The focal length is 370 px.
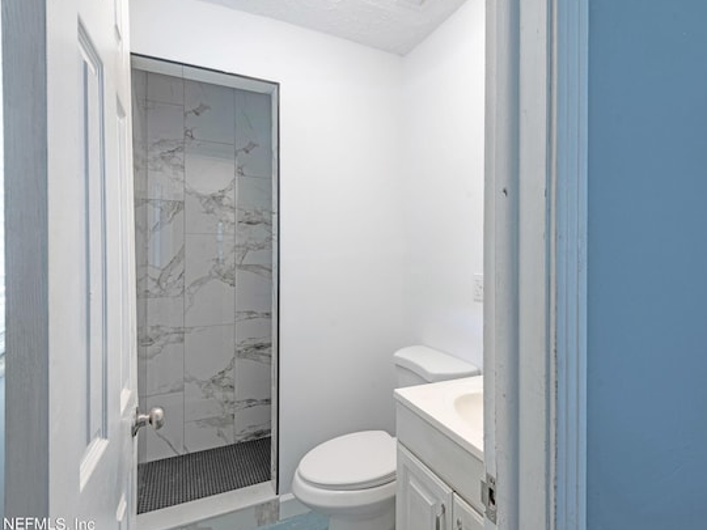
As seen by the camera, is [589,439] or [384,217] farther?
[384,217]

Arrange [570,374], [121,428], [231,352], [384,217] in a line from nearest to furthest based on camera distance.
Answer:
[570,374] < [121,428] < [384,217] < [231,352]

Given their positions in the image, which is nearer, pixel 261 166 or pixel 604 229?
pixel 604 229

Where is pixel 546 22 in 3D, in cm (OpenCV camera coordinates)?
(25, -31, 47)

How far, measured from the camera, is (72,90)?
46 cm

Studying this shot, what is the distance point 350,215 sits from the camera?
2024 millimetres

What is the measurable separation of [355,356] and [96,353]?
5.08 ft

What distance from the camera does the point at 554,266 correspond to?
47 centimetres

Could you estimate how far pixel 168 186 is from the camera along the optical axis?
234 cm

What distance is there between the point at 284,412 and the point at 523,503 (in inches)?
59.9

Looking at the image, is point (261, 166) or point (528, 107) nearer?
point (528, 107)

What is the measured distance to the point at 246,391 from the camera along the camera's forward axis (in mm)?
2543

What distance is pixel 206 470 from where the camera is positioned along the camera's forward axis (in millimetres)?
2188

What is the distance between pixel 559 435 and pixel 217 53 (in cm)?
194

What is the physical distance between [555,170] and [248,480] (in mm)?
2212

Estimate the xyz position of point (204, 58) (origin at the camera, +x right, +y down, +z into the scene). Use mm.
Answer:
(-660, -923, 1710)

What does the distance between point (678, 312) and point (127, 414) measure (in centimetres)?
107

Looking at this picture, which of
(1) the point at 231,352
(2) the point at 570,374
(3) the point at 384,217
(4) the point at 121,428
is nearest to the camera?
(2) the point at 570,374

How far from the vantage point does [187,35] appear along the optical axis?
168cm

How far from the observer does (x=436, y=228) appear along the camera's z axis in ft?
6.05

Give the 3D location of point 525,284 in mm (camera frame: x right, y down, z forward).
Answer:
(238, 27, 503)

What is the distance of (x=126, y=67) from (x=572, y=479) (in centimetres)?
124

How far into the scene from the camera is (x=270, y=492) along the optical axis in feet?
6.21
